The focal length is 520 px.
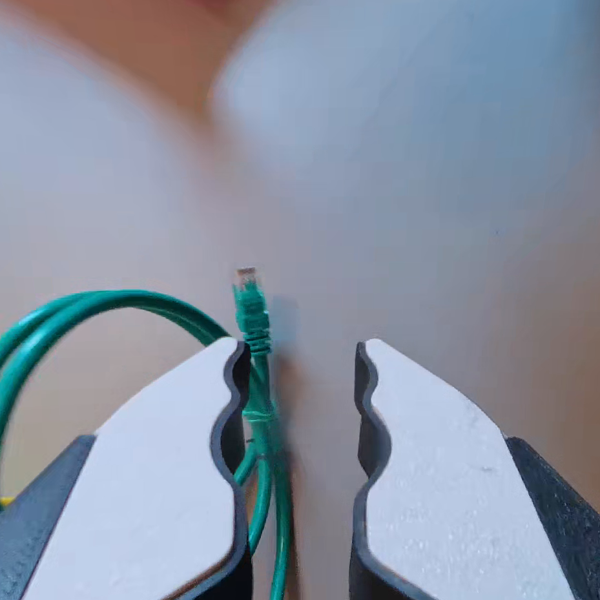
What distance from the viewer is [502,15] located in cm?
27.1

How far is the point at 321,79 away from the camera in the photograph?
0.273 meters

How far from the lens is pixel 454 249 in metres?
0.246

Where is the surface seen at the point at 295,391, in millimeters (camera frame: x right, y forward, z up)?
(-2, 236, -44)

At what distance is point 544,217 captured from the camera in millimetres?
245

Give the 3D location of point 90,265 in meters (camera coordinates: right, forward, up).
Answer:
(-0.102, 0.261, 0.014)

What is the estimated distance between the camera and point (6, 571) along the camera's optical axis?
65mm

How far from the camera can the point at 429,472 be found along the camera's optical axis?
0.083m

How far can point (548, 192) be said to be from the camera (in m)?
0.248

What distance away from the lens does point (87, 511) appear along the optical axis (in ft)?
0.244

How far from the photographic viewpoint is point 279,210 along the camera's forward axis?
0.259 meters
